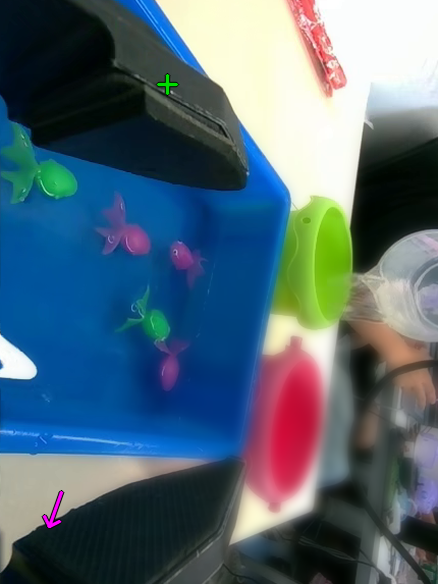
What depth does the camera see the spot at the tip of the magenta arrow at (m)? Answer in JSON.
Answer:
{"estimate_m": 0.071}
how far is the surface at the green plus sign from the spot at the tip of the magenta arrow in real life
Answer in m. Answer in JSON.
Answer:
{"estimate_m": 0.078}
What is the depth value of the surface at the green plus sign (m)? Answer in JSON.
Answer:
{"estimate_m": 0.060}
